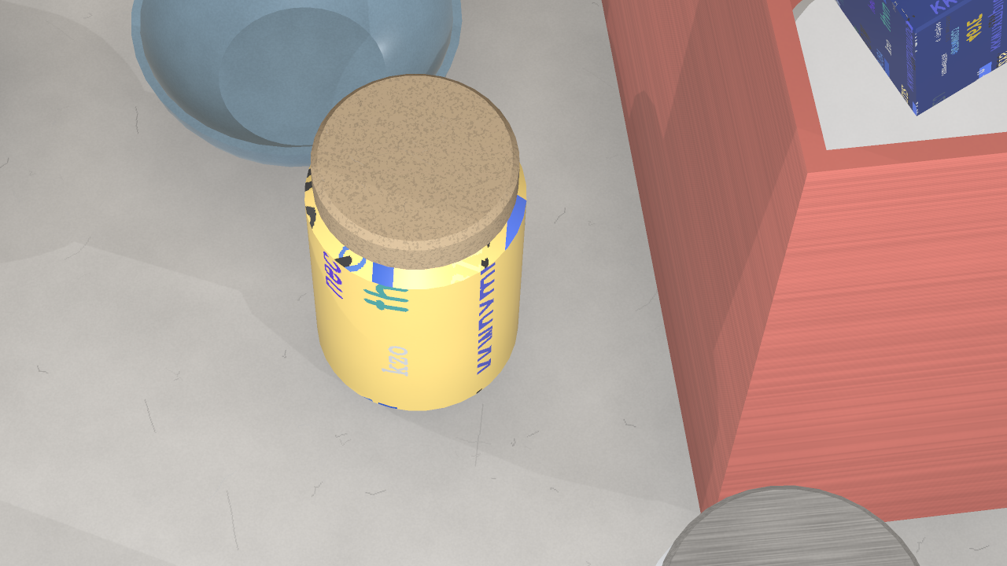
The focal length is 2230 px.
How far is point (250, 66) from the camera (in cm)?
78.2
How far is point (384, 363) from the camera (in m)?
0.691
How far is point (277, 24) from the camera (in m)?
0.791
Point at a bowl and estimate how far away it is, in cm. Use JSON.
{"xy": [282, 63], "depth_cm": 78.3}
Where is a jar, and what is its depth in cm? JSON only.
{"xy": [416, 240], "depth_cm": 63.1}
